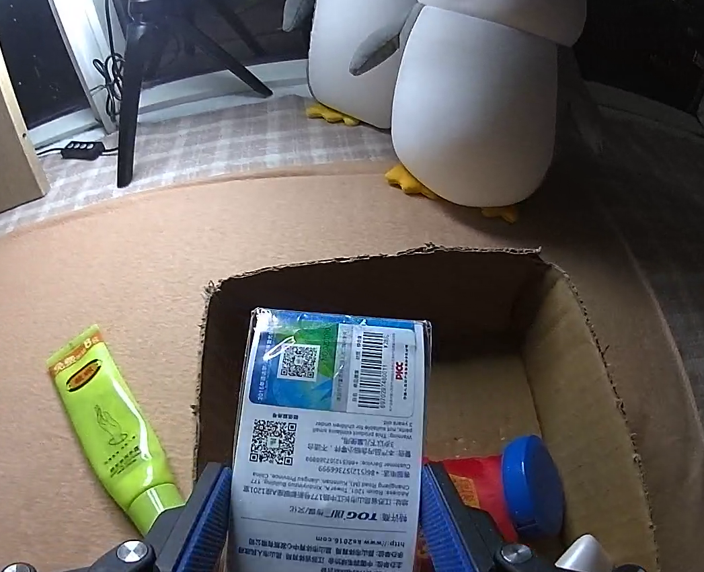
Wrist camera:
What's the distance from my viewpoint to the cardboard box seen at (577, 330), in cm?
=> 17.5cm from the camera.
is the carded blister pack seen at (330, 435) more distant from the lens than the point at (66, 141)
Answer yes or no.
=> No
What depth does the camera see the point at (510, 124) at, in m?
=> Roughly 0.231m from the viewpoint.
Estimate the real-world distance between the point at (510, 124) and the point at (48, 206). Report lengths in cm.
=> I get 42.0cm.
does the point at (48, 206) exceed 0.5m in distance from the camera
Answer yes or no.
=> No
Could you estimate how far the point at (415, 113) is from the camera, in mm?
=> Estimated at 258mm.
